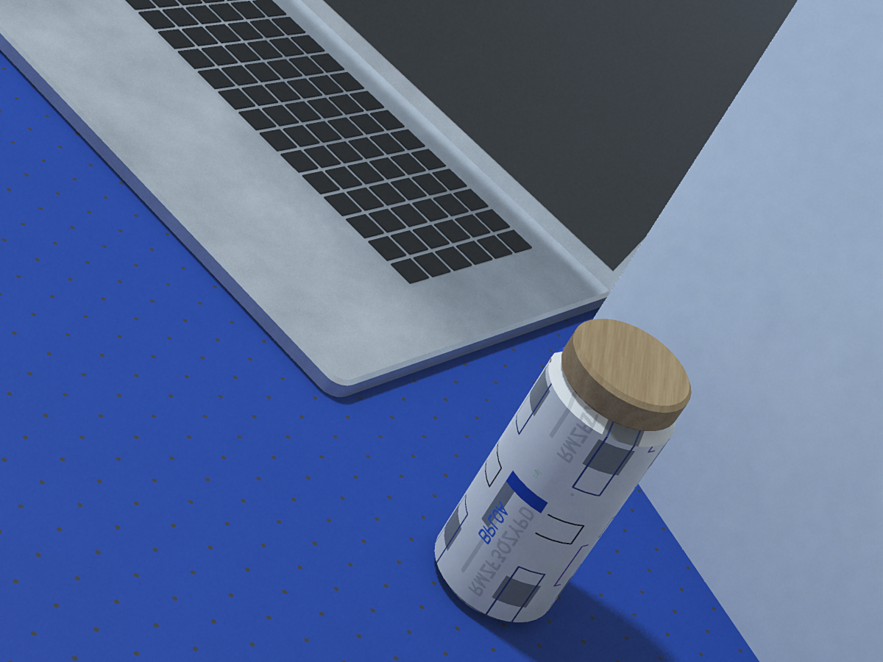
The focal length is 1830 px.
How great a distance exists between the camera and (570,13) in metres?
1.108

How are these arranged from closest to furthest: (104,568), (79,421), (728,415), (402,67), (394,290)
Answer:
(104,568), (79,421), (728,415), (394,290), (402,67)

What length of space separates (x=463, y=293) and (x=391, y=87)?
197 mm

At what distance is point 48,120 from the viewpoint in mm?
969

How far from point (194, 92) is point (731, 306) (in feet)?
1.094

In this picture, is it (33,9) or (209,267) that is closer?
(209,267)

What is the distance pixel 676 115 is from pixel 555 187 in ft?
0.271

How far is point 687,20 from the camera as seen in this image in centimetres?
108.3

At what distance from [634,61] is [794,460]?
12.44 inches

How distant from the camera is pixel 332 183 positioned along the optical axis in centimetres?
102.0

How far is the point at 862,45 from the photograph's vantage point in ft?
2.750

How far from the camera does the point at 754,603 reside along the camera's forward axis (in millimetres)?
891

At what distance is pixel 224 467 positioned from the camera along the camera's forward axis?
82.5cm

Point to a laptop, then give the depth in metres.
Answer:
(397, 150), 1.079 metres

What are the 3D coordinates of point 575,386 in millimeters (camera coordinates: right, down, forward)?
(56, 23, 757)

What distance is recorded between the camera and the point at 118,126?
38.25 inches

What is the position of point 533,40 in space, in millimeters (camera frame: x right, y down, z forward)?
(56, -177, 1113)

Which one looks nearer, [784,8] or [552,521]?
[552,521]
